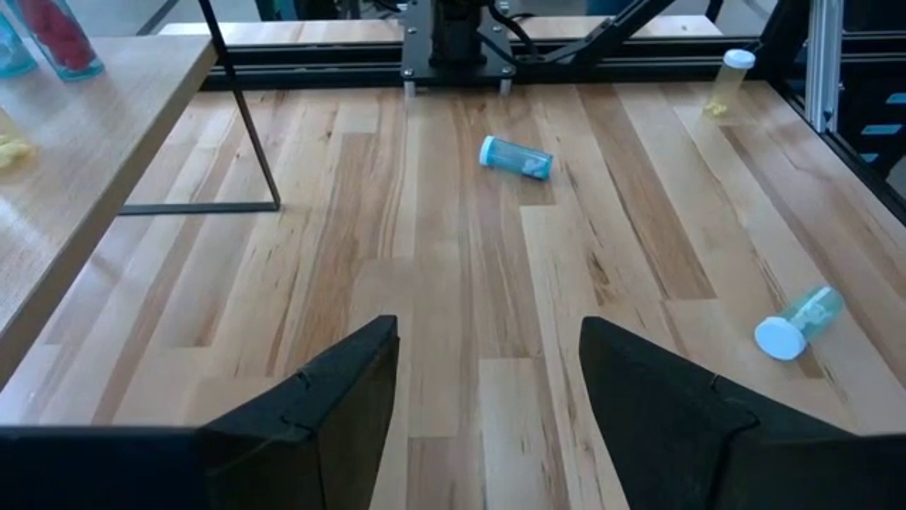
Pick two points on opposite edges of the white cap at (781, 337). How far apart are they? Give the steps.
Real span ≈ 2.5 cm
Opposite edges: (766, 353), (793, 326)
Span in pixels = √((793 - 766)² + (353 - 326)²) = 38 px
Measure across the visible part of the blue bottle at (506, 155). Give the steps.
Real span ≈ 6.4 cm
Opposite edges: (481, 149), (551, 167)
Span in pixels = √((551 - 481)² + (167 - 149)²) = 72 px
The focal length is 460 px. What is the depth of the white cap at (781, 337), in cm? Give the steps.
Depth = focal length × real span / span in pixels = 460 × 2.5 / 38 = 30.3 cm
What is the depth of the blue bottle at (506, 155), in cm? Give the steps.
Depth = focal length × real span / span in pixels = 460 × 6.4 / 72 = 40.9 cm
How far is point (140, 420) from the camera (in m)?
0.27
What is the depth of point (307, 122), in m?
0.48
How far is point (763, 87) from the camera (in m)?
0.52
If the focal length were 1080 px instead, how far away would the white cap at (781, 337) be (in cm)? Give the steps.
Depth = focal length × real span / span in pixels = 1080 × 2.5 / 38 = 71.1 cm
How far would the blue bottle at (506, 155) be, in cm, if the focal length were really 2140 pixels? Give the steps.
Depth = focal length × real span / span in pixels = 2140 × 6.4 / 72 = 190.2 cm
